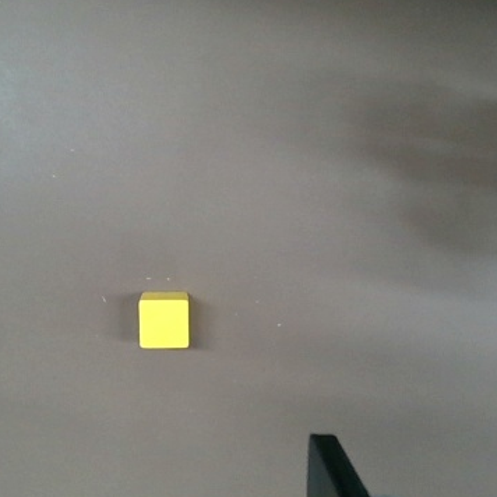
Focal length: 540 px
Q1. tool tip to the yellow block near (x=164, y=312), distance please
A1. 378 millimeters from the fingertips.

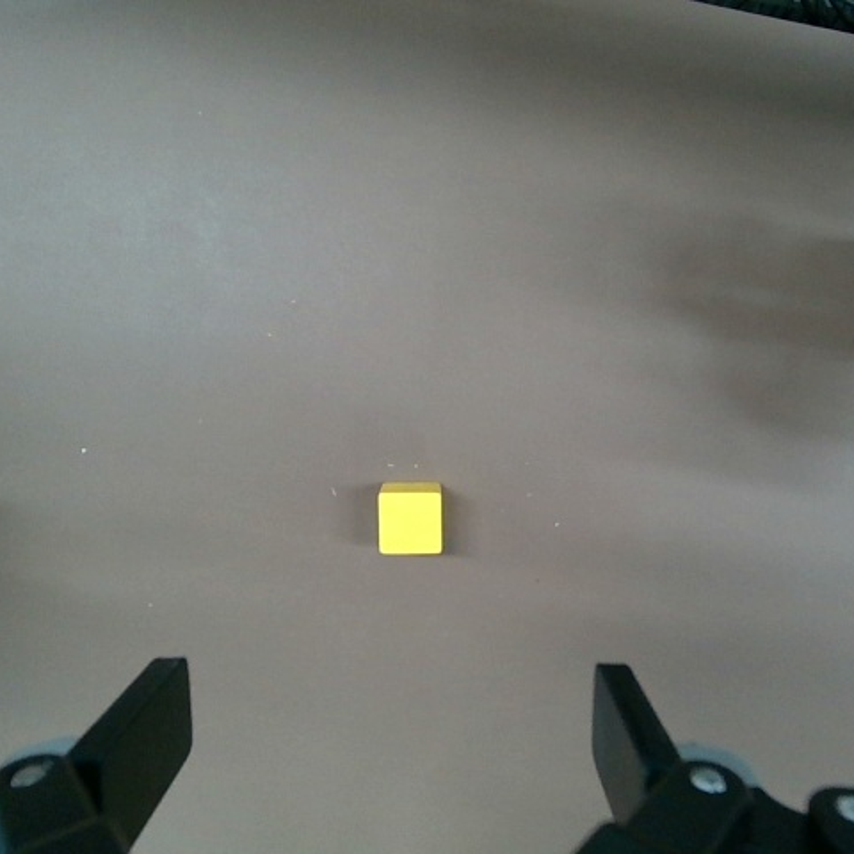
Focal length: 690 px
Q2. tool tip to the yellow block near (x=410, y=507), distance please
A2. 378 millimeters from the fingertips.

